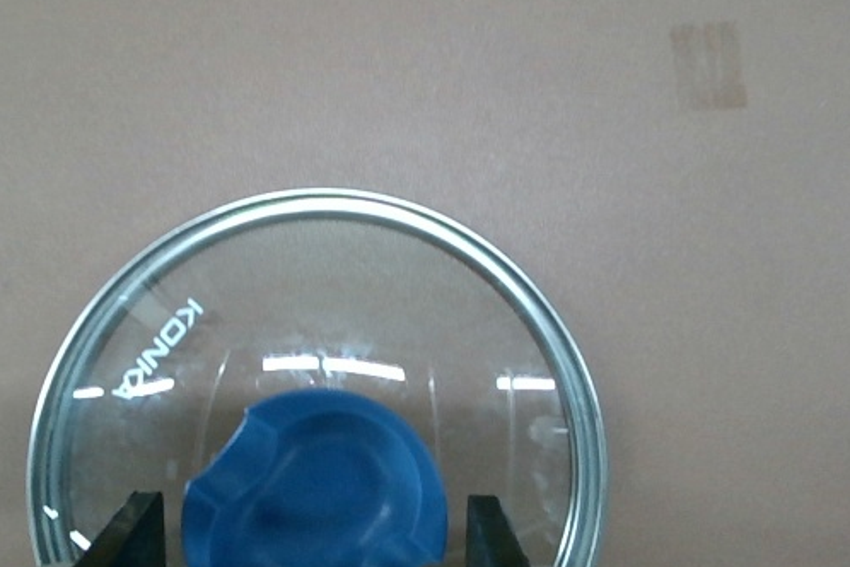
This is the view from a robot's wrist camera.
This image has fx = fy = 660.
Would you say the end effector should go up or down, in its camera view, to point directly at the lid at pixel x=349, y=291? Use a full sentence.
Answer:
For pointing at the lid at pixel x=349, y=291, the required shift in the wrist image is up.
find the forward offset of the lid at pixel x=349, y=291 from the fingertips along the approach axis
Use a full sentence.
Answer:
The gripper's remaining advance to be level with the lid at pixel x=349, y=291 is 0.046 m.
